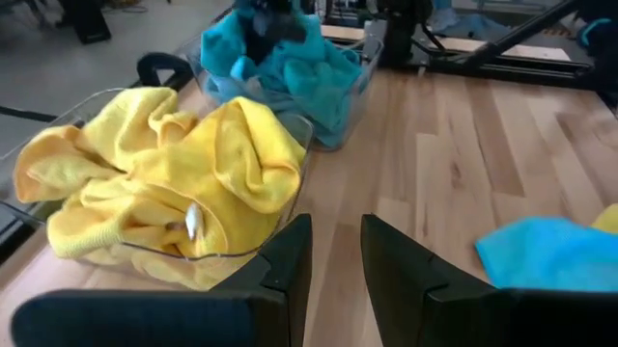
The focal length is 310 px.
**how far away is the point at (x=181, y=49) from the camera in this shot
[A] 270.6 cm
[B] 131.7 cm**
[A]

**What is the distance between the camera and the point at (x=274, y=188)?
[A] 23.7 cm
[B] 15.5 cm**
[A]

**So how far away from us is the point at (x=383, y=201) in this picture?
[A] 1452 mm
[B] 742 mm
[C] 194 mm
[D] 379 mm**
[D]

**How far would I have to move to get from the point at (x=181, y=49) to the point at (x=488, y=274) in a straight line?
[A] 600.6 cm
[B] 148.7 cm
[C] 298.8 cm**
[C]

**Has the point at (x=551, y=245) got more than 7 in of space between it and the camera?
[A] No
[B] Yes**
[B]

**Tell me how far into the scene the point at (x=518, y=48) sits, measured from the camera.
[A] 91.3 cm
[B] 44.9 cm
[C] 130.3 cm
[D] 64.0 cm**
[D]

